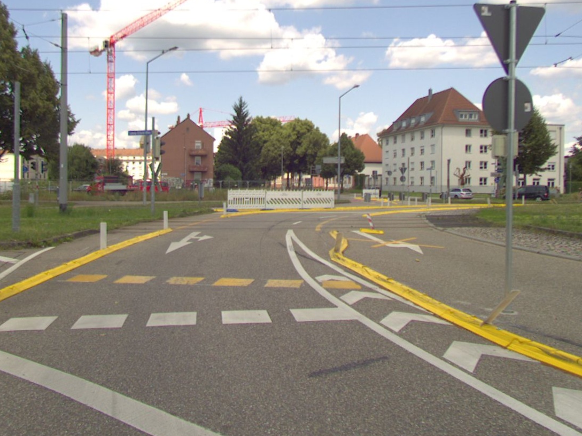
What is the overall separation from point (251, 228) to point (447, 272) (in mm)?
9339

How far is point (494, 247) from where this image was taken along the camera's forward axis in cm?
1123

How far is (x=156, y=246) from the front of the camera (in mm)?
11309

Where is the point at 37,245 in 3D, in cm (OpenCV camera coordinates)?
(-541, 58, 1096)

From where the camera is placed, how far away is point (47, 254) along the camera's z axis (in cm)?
995

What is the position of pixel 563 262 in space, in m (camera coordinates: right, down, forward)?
(4.31, 0.68, 9.07)

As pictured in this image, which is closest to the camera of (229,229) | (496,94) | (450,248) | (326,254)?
(496,94)

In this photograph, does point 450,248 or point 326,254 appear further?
point 450,248

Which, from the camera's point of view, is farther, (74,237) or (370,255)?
(74,237)

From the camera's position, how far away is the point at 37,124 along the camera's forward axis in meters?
36.0

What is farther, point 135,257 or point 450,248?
point 450,248

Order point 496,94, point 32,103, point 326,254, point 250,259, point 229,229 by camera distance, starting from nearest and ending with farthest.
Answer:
point 496,94, point 250,259, point 326,254, point 229,229, point 32,103

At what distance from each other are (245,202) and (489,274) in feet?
65.7

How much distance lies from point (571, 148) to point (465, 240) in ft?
177

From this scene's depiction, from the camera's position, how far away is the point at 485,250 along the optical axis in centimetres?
1072

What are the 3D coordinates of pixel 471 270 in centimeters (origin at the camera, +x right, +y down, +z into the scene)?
(263, 74, 824)

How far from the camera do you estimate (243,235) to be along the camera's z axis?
1412cm

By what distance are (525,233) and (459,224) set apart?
4.13 m

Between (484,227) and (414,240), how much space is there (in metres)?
4.83

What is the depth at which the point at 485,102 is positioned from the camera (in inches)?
229

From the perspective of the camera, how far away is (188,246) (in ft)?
36.7

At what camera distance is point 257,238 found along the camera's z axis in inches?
514

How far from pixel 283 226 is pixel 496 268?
9.87 m
